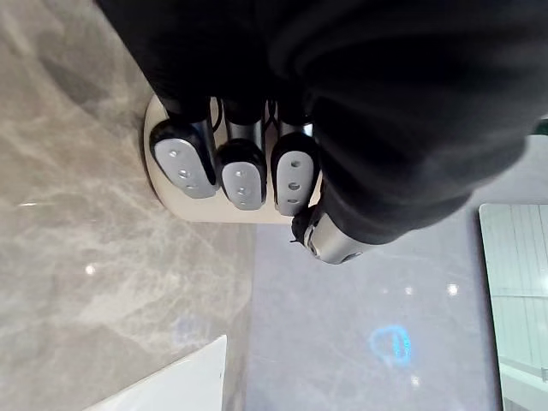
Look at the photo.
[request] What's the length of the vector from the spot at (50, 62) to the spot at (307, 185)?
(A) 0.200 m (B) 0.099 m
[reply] B
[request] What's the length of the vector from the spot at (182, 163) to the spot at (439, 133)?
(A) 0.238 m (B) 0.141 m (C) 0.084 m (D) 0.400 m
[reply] C
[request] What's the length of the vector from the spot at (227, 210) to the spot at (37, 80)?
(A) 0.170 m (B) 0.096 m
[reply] B
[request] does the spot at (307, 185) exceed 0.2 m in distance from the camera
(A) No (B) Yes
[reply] A
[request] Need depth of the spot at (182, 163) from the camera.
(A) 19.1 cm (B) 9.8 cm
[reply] B
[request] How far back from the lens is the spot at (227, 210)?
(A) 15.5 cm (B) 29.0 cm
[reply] A
